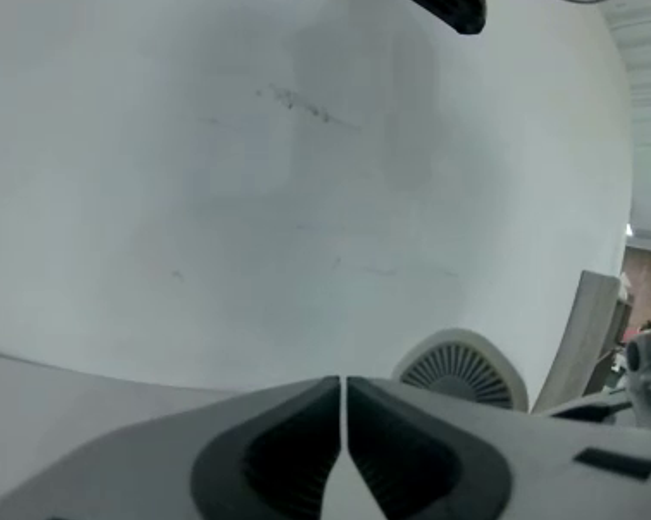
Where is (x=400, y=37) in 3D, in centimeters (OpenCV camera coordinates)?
(8.9, -28.0, 25.3)

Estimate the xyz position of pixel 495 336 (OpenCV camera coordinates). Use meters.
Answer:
(0.327, 0.153, 0.435)

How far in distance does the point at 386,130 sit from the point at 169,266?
10.48 inches

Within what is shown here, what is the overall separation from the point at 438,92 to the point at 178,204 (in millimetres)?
337

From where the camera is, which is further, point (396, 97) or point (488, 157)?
point (488, 157)

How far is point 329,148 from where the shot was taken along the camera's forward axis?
253mm

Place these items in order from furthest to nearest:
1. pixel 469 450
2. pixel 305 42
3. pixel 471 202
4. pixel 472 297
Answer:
pixel 472 297
pixel 471 202
pixel 305 42
pixel 469 450

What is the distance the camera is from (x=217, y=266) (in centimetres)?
23.6

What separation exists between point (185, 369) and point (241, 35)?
1.099 feet

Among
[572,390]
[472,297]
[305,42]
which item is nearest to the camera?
[305,42]

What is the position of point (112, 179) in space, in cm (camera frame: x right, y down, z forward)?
(-18.6, -6.8, 18.9)

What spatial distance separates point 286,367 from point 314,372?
0.035m

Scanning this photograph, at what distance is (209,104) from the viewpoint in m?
0.205

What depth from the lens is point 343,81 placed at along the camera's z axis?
243 millimetres

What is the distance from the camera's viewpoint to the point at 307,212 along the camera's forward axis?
0.845 feet

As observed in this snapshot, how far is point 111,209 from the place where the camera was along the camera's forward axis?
0.193 metres

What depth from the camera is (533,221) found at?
0.424m

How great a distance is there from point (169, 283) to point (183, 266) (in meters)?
0.021

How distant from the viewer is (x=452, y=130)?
30.6 cm

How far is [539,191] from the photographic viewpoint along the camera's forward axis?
0.423m

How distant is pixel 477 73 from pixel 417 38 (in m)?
0.126

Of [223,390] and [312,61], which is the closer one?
[312,61]

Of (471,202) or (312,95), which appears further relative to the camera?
(471,202)
